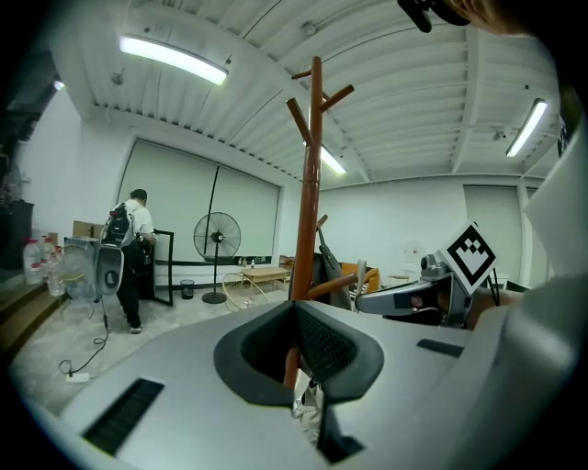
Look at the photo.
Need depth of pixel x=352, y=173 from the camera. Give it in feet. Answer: Pixel x=352, y=173 sits 12.9 ft from the camera.
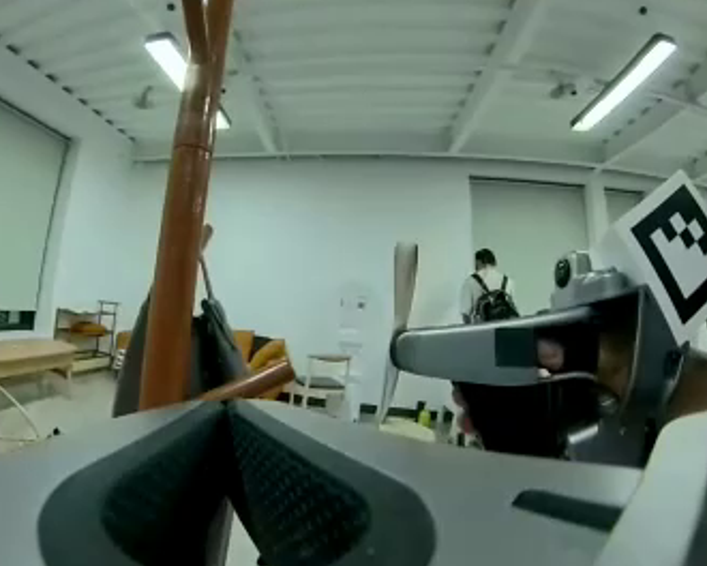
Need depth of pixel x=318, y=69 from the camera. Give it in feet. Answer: Pixel x=318, y=69 sits 9.3 ft from the camera.
